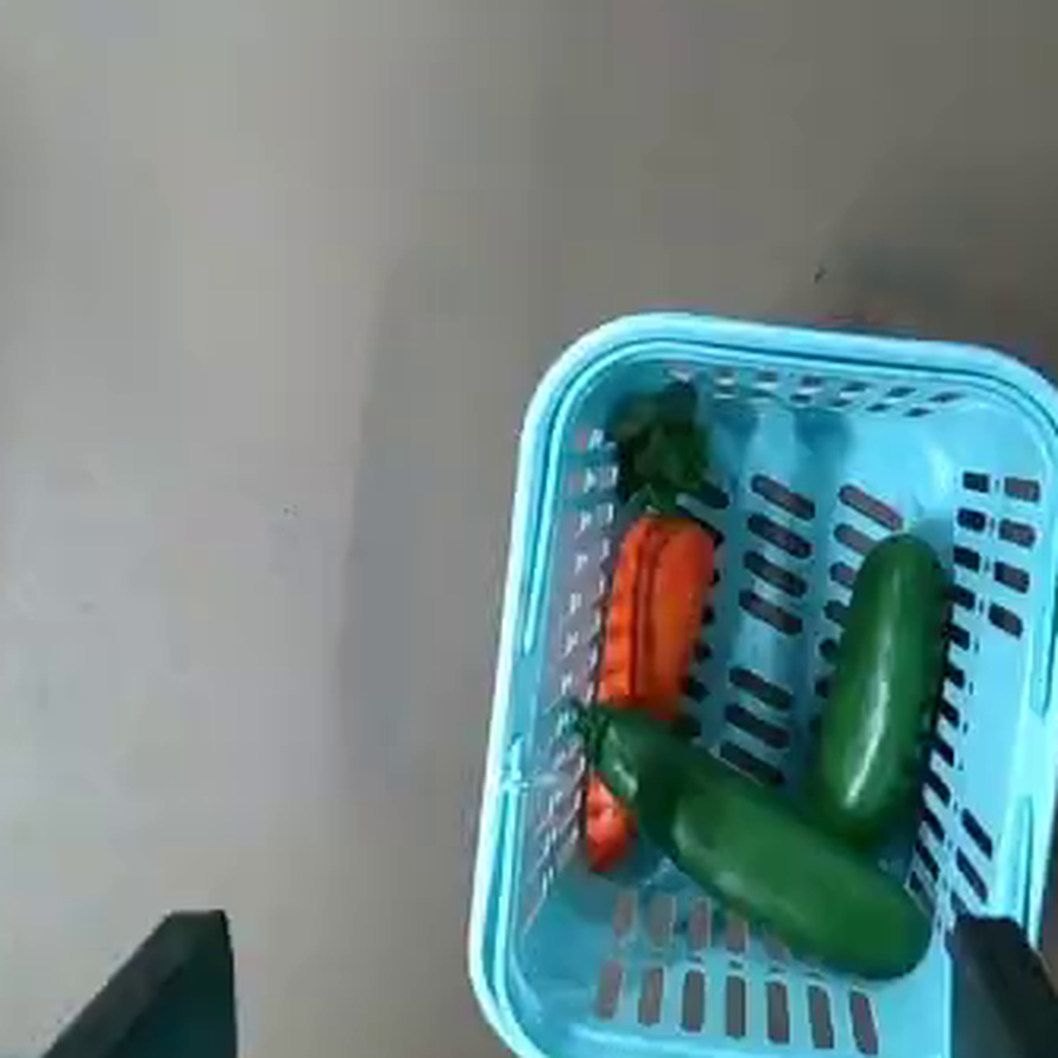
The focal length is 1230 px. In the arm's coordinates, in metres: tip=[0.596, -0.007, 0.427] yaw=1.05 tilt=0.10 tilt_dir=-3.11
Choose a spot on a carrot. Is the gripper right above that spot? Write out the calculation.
Carrot: pixel (667, 554)
Going straight down, the gripper lands at: (698, 595)
Offset right in the picture ≈ -0.013 m
Offset up in the picture ≈ 0.019 m
Picture right, in the arm's axes = (cos(yaw), sin(yaw)) = (cos(1.05), sin(1.05)) = (0.498, 0.867)
Picture up, in the arm's axes = (-sin(yaw), cos(yaw)) = (-0.867, 0.498)
Move = offset right · picture right + offset up · picture up = -0.013 · (0.498, 0.867) + 0.019 · (-0.867, 0.498) = (-0.023, -0.002) m
New position = tip + move = (0.596, -0.007) + (-0.023, -0.002) = (0.573, -0.009) m
Distance to move = √((-0.023)² + (-0.002)²) = 0.023 m
Lined up (within 0.02 m)? 0.023 ≥ 0.02, so no
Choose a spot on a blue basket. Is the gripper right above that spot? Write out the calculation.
Blue basket: pixel (623, 983)
Going straight down, the gripper lands at: (698, 595)
Offset right in the picture ≈ -0.029 m
Offset up in the picture ≈ -0.148 m
Picture right, in the arm's axes = (cos(yaw), sin(yaw)) = (cos(1.05), sin(1.05)) = (0.498, 0.867)
Picture up, in the arm's axes = (-sin(yaw), cos(yaw)) = (-0.867, 0.498)
Move = offset right · picture right + offset up · picture up = -0.029 · (0.498, 0.867) + (-0.148) · (-0.867, 0.498) = (0.114, -0.099) m
New position = tip + move = (0.596, -0.007) + (0.114, -0.099) = (0.710, -0.106) m
Distance to move = √(0.114² + (-0.099)²) = 0.151 m
Lined up (within 0.02 m)? 0.151 ≥ 0.02, so no
